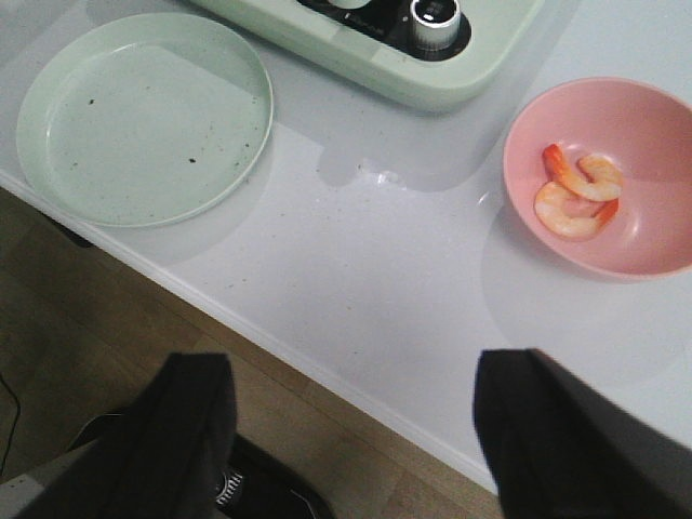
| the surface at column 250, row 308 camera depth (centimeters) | 35.0 |
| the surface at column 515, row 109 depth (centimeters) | 40.4 |
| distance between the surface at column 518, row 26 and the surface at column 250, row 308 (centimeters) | 25.8 |
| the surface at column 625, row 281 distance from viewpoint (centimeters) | 29.5 |
